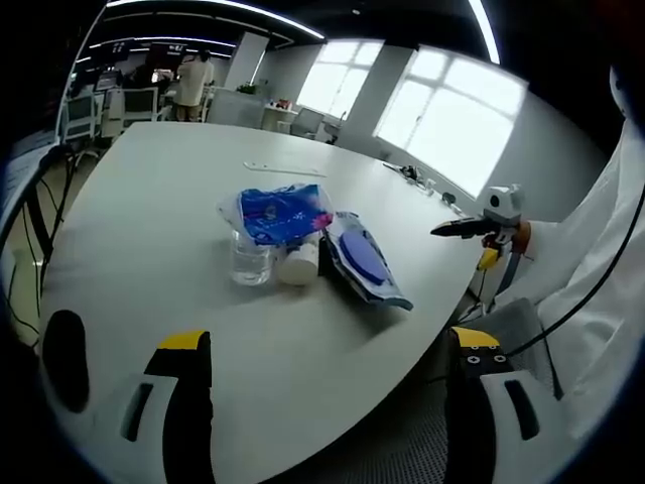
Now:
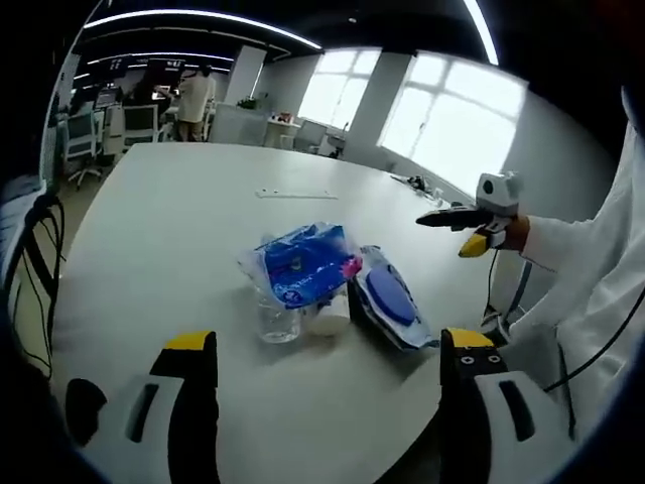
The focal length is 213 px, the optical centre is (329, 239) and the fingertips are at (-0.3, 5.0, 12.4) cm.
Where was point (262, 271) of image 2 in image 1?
[239, 214]
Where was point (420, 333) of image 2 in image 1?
[390, 291]
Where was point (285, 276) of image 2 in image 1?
[259, 221]
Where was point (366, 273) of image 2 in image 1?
[340, 233]
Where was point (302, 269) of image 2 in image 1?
[276, 218]
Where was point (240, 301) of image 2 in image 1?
[219, 250]
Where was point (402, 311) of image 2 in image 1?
[373, 270]
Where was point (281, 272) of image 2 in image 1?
[256, 217]
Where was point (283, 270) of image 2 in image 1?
[258, 216]
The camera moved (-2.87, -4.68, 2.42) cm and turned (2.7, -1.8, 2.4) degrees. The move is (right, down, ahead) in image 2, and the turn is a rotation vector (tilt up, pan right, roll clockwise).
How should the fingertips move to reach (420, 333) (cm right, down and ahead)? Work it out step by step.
In image 1: (390, 291)
Lens distortion: too large to triangulate
Estimated depth ≈ 27.5 cm
Right of the camera ≈ 13.6 cm
Down from the camera ≈ 13.9 cm
From the fingertips = (right, down, depth) - fingertips = (13.6, 13.9, 27.5) - (-0.3, 5.0, 12.4) = (13.9, 8.9, 15.1) cm
Between the fingers? no
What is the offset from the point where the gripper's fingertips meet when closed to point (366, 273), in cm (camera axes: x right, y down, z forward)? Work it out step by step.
In image 1: (340, 233)
Lens distortion: small
Without the rotation = (340, 233) rotated by (-2.7, 1.8, -2.4) degrees = (347, 242)
Disparity in y = 242 - 273 = -31 px
Pixels from centre = 242 - 239 = 3 px
Depth = (focal length * move down - pixels from centre * move ahead) / disparity = (213 * (-4.68) - 3 * 2.42) / (-31) = (-996.84 - 7.26) / (-31) = -1004.1 / (-31) = 32.4 cm
Right of the camera = (x - centre x) * depth / focal length = (366 - 329) * 32.4 / 213 = 5.6 cm
Down from the camera = (y - centre y) * depth / focal length = (273 - 239) * 32.4 / 213 = 5.2 cm
From the fingertips = (right, down, depth) - fingertips = (5.6, 5.2, 32.4) - (-0.3, 5.0, 12.4) = (5.9, 0.2, 20.0) cm
Between the fingers? no
